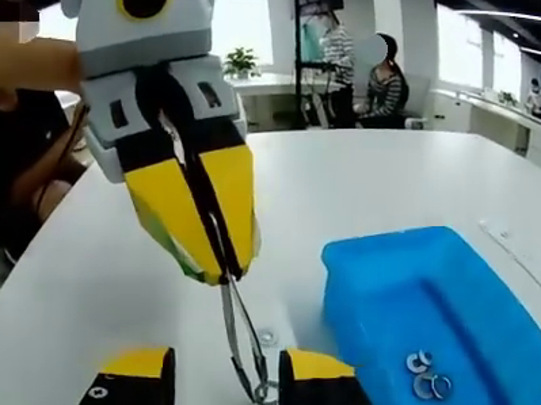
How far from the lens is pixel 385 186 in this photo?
1.303 ft

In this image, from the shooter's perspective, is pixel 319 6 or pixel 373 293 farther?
pixel 319 6

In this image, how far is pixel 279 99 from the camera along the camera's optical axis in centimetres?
256.3

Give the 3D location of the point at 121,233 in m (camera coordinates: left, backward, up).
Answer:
(0.167, -0.289, -0.034)

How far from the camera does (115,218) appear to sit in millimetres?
316

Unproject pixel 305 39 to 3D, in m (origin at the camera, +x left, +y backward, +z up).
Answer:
(-0.250, -1.574, 1.010)

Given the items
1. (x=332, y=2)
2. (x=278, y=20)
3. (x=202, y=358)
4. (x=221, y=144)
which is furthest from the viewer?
(x=278, y=20)

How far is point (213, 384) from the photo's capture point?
145mm

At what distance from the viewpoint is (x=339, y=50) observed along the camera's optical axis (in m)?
1.961

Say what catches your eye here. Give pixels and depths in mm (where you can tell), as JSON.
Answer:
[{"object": "tweezers", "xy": [237, 317]}, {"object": "small washer", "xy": [265, 396], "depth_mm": 139}]

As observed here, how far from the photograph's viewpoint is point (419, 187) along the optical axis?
395 millimetres

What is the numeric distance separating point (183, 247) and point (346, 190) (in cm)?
32.5

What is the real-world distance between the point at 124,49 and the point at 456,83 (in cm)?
543.0

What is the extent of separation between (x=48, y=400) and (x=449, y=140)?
0.913m

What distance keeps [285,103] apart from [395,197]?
2369mm

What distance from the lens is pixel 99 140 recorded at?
104mm

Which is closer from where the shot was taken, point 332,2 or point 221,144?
point 221,144

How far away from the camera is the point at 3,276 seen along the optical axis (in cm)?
60.0
